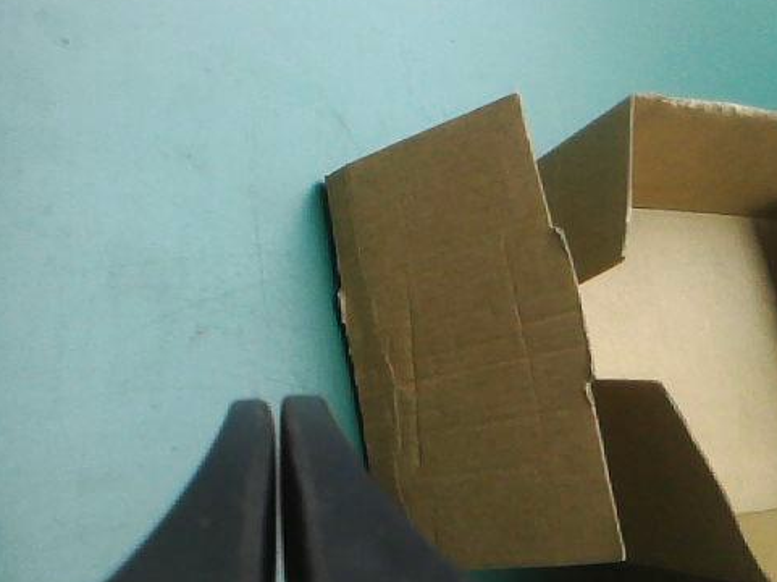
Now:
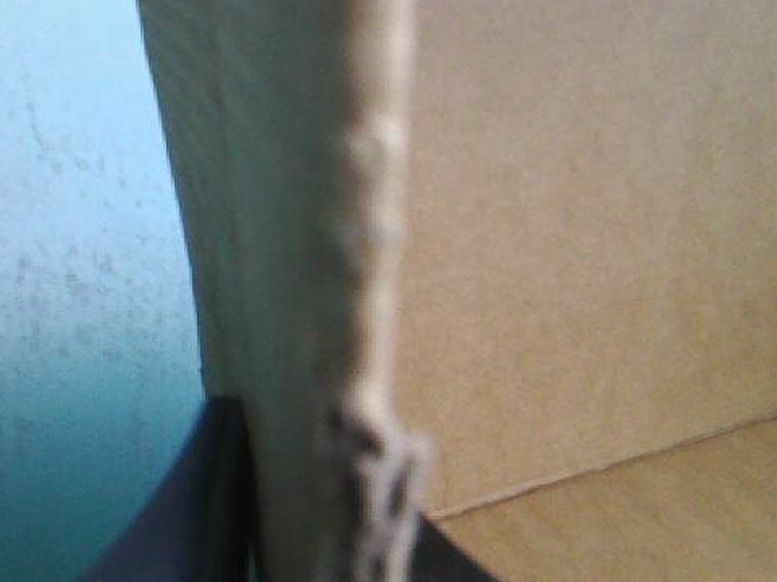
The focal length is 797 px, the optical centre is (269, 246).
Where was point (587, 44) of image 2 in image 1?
out of view
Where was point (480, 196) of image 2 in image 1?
out of view
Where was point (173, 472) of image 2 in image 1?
on the gripper
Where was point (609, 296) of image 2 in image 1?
out of view
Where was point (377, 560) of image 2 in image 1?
on the gripper
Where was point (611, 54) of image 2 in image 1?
out of view
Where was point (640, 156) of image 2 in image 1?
out of view
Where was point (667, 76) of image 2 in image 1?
out of view
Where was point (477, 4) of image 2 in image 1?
out of view
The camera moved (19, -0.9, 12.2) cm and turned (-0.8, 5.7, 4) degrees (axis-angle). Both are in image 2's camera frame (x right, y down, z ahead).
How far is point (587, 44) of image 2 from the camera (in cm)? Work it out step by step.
In image 1: out of view, so can't triangulate
Estimated depth: about 16.5 cm
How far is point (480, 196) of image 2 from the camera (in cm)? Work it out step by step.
In image 1: out of view, so can't triangulate
Estimated depth: about 17.0 cm
